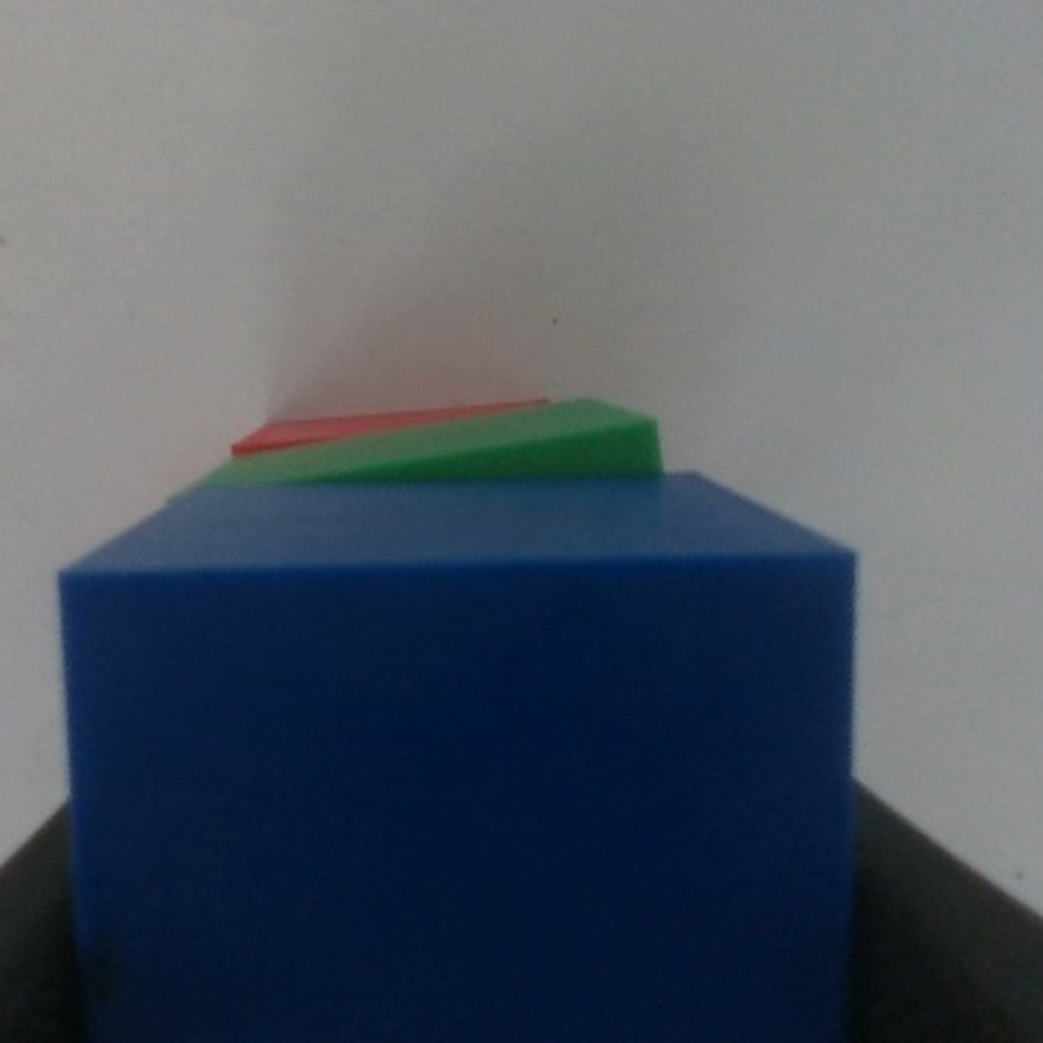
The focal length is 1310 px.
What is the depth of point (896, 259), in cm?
22.5
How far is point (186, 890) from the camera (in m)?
0.09
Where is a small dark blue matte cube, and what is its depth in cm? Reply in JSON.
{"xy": [462, 699], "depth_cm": 9.0}
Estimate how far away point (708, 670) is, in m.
0.09
